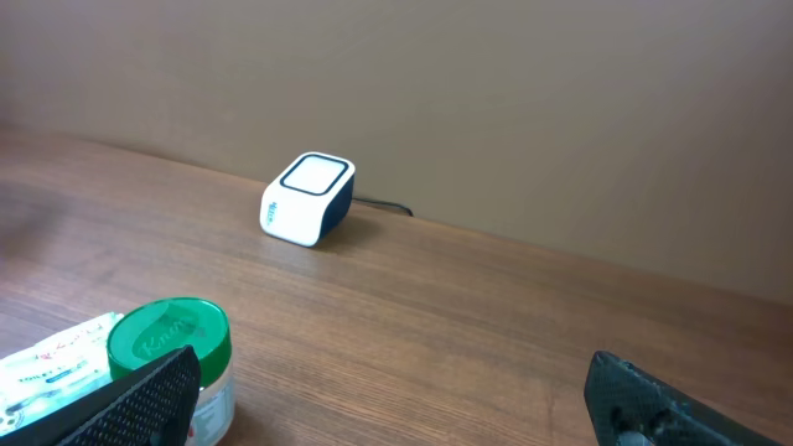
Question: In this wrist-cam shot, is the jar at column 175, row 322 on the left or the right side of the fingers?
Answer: Left for the jar at column 175, row 322.

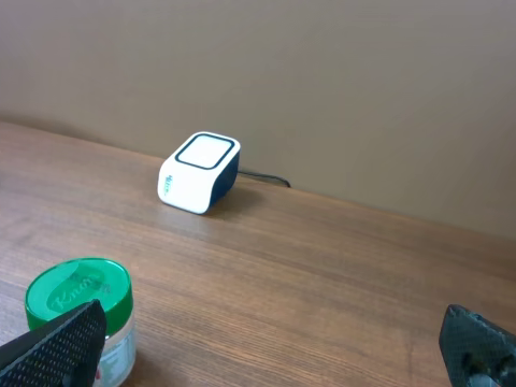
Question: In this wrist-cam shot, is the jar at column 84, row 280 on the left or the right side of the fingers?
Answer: Left for the jar at column 84, row 280.

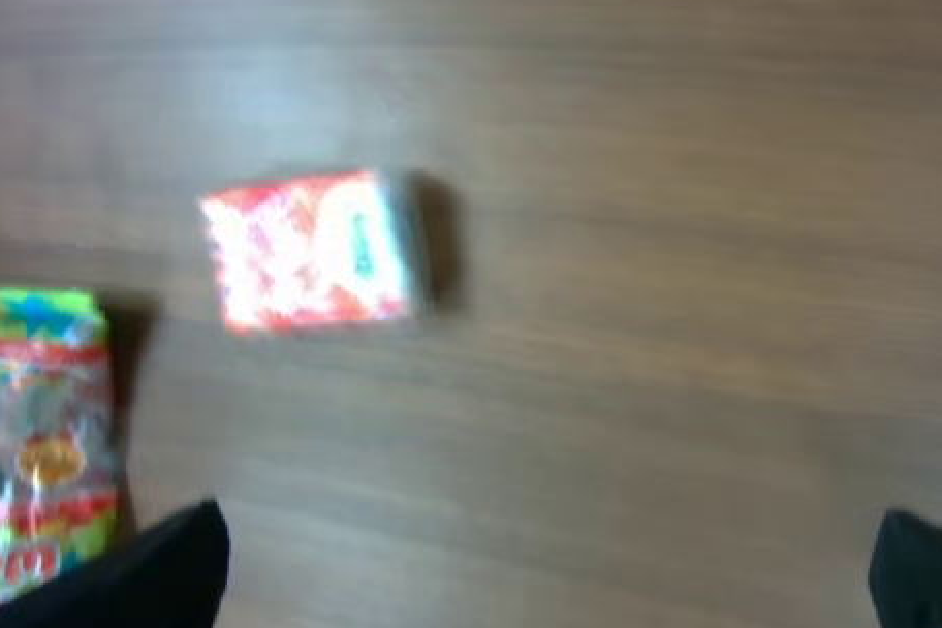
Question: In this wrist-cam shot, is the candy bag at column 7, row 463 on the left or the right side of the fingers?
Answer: Left for the candy bag at column 7, row 463.

